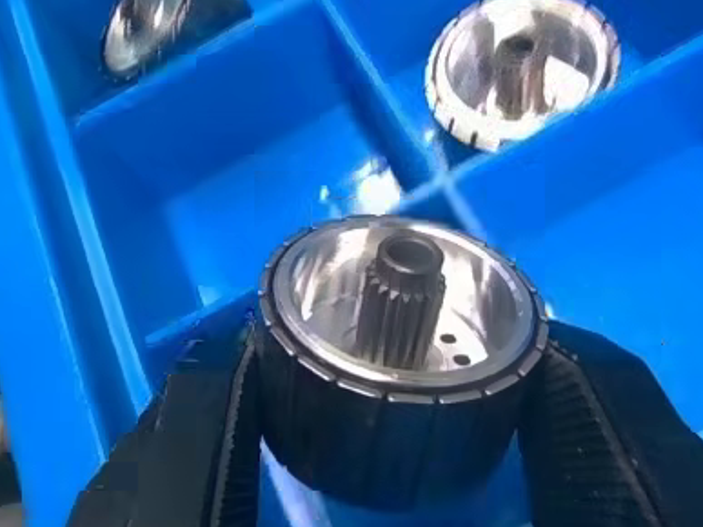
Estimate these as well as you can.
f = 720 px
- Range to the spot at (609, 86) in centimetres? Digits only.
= 14.6
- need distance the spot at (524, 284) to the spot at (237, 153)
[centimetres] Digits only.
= 9.5
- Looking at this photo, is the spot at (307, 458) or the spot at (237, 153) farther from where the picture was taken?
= spot at (237, 153)
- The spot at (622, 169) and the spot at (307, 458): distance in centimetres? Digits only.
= 9.8
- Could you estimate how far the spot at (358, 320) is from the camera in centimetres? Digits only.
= 8.5
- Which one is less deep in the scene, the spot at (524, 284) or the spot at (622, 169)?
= spot at (524, 284)
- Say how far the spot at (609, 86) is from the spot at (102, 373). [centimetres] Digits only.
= 11.0
